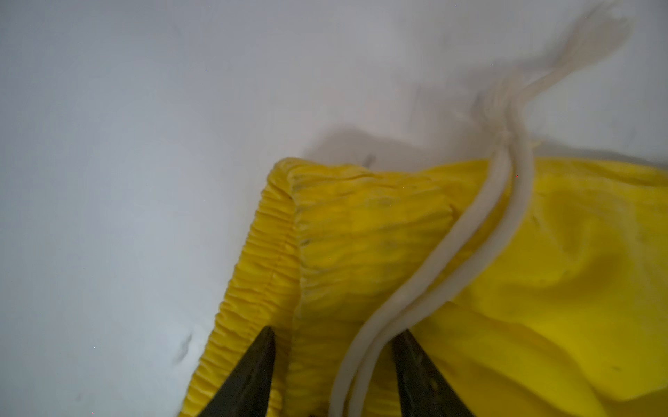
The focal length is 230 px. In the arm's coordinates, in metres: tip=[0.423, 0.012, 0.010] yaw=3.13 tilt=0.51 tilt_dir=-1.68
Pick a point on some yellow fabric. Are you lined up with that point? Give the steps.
Yellow fabric: pixel (548, 342)
Going straight down, the gripper lands at: (330, 338)
Offset right in the picture ≈ 0.083 m
Offset up in the picture ≈ 0.001 m
Picture right, in the arm's axes = (cos(yaw), sin(yaw)) = (cos(3.13), sin(3.13)) = (-1.000, 0.012)
Picture up, in the arm's axes = (-sin(yaw), cos(yaw)) = (-0.012, -1.000)
Move = offset right × picture right + offset up × picture up = 0.083 × (-1.000, 0.012) + 0.001 × (-0.012, -1.000) = (-0.083, 0.000) m
Target = tip + move = (0.423, 0.012) + (-0.083, 0.000) = (0.340, 0.012) m
Distance to move = √((-0.083)² + 0.000²) = 0.083 m
Lined up (within 0.02 m)? 0.083 ≥ 0.02, so no
